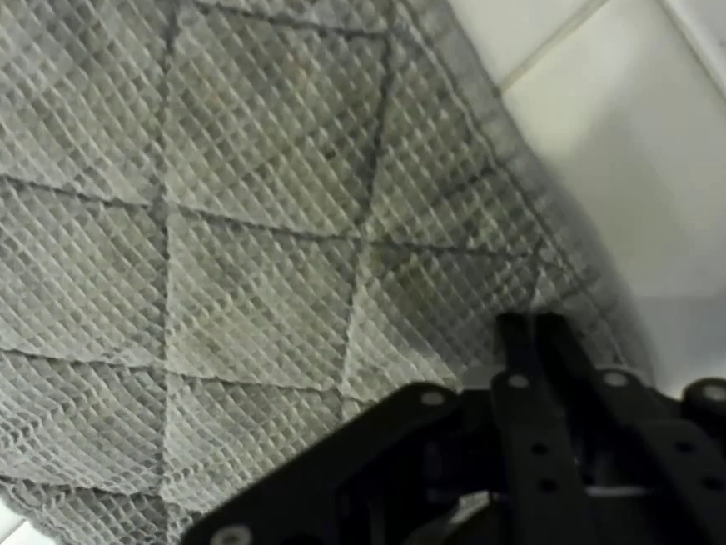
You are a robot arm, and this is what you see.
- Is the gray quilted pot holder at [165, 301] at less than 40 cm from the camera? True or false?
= True.
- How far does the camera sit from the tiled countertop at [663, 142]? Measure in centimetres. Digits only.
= 14.8
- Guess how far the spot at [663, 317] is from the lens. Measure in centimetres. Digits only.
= 16.6
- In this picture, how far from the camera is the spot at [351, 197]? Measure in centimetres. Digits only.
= 15.9
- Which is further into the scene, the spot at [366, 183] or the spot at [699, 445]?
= spot at [366, 183]
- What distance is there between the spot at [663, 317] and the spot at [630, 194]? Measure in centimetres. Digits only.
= 3.9
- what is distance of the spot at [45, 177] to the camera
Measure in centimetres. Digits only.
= 16.4
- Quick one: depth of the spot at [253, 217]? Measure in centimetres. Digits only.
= 16.4
